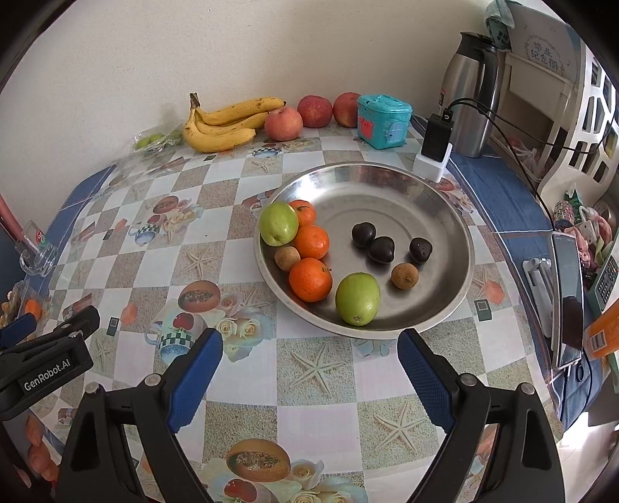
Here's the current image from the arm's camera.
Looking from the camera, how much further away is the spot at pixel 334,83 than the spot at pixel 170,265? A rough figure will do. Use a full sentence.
The depth gap between the spot at pixel 170,265 and the farther spot at pixel 334,83 is 0.16 m.
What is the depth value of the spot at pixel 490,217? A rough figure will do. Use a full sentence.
From the lens, the spot at pixel 490,217 is about 0.28 m away.
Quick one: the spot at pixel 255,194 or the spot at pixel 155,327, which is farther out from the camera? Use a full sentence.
Of the spot at pixel 155,327 and the spot at pixel 255,194, the one farther from the camera is the spot at pixel 255,194.
